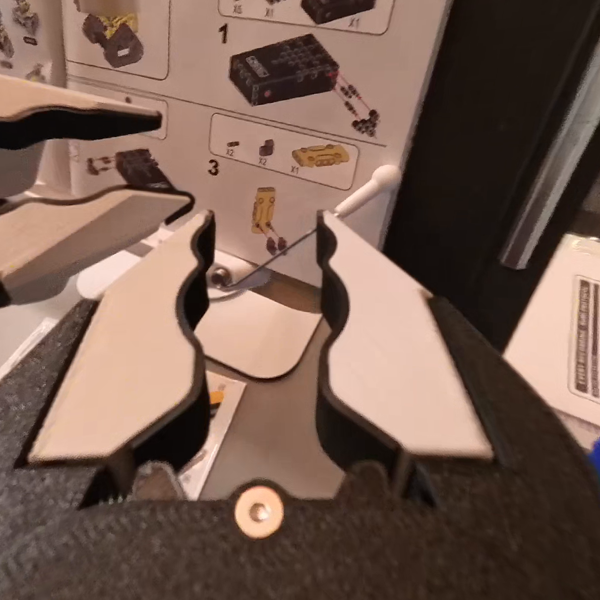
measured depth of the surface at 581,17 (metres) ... 0.119
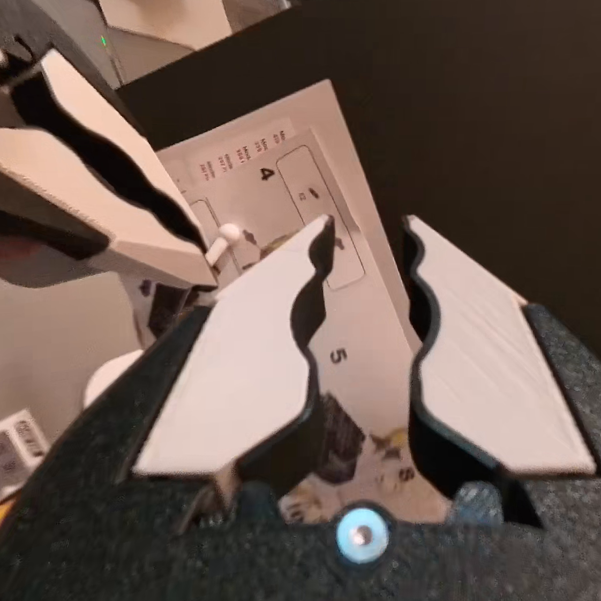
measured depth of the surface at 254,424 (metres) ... 0.074
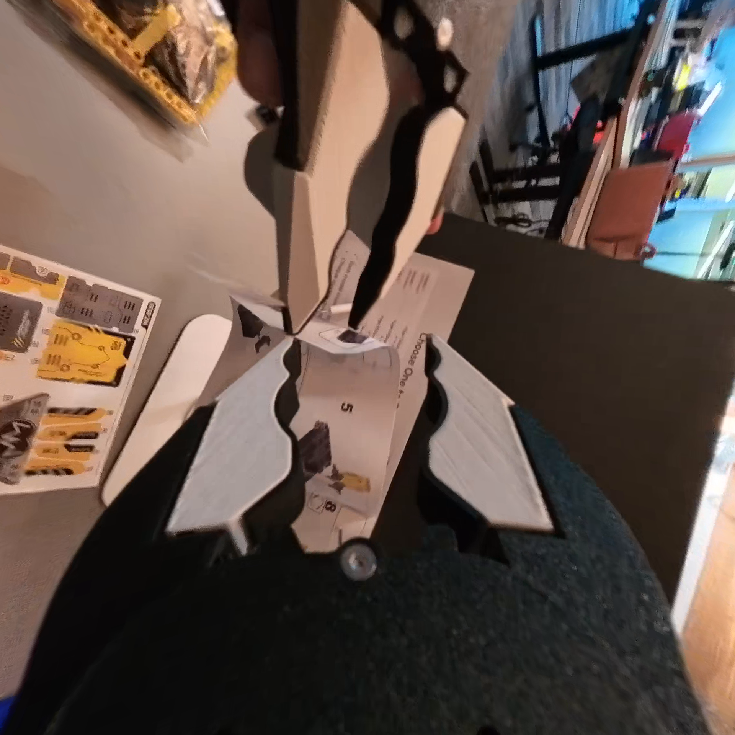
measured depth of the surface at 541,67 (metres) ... 2.213
